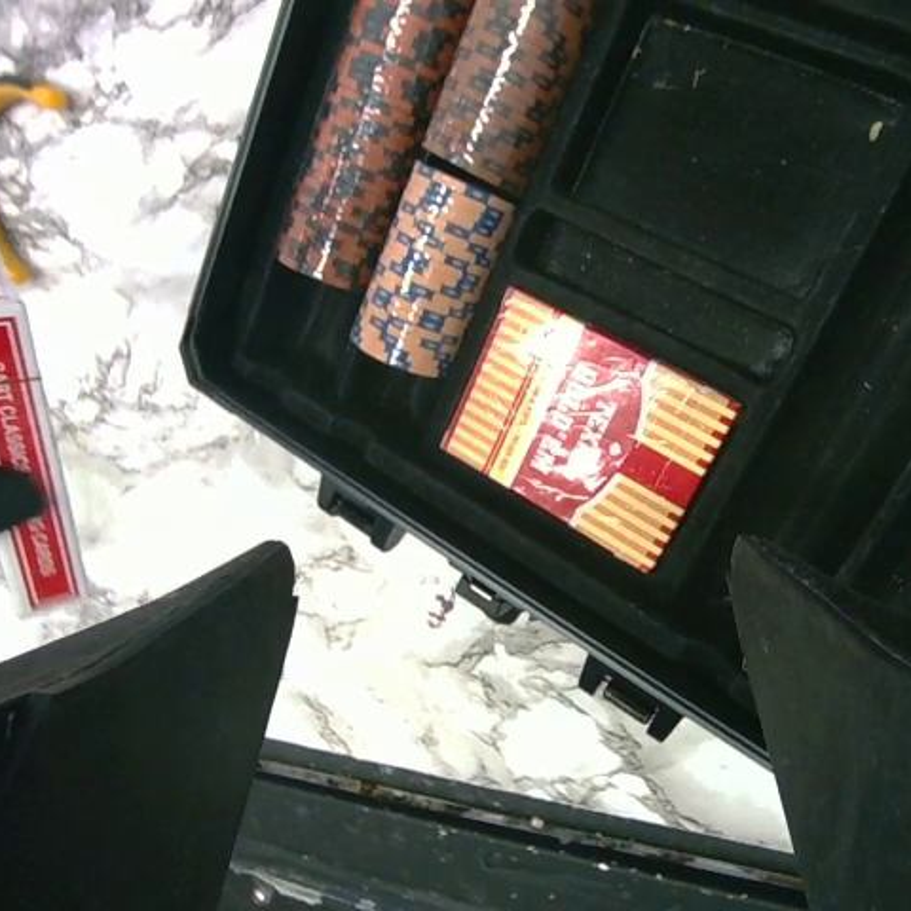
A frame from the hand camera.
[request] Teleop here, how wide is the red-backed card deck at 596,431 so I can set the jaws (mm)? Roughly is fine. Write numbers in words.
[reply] sixty-three millimetres
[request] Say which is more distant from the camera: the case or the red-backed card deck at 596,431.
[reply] the red-backed card deck
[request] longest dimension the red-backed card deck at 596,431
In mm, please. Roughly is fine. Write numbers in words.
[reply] ninety millimetres
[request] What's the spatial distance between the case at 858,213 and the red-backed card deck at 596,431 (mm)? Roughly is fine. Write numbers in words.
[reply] one hundred four millimetres
